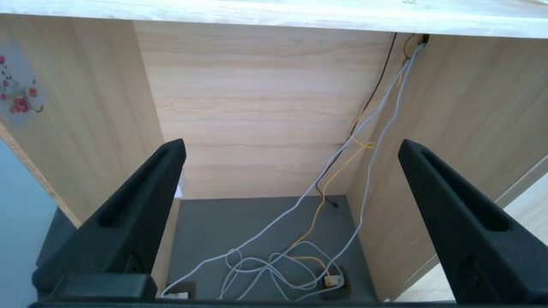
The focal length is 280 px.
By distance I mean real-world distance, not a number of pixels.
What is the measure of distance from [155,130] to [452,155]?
76.8cm

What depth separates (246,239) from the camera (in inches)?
42.45

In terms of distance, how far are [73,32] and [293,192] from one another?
0.924m

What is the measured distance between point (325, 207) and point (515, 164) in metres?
0.739

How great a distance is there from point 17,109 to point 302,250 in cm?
93.1

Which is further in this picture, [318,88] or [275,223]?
[275,223]

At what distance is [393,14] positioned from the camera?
0.239 m

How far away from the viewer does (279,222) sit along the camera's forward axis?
1131 mm

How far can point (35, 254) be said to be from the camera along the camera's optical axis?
0.943m

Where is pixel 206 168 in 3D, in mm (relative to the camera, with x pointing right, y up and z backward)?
(-238, -30, -1044)

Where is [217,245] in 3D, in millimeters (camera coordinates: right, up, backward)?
(-200, -313, -1056)

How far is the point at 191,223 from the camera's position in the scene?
109.9cm

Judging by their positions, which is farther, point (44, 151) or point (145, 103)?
point (145, 103)

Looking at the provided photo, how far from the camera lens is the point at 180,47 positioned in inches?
28.33

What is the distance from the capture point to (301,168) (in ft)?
3.598

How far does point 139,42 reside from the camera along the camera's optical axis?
27.63 inches

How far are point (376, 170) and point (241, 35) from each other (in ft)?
2.006

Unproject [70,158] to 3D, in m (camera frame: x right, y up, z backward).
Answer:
(-0.295, 0.002, -0.420)

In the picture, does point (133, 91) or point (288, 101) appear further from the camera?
point (288, 101)

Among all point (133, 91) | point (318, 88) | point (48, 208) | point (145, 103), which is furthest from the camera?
point (48, 208)

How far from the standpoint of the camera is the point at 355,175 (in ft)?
3.701

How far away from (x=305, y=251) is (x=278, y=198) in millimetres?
242

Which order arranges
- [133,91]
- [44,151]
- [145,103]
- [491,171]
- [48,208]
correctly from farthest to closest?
[48,208] > [145,103] > [133,91] > [491,171] > [44,151]
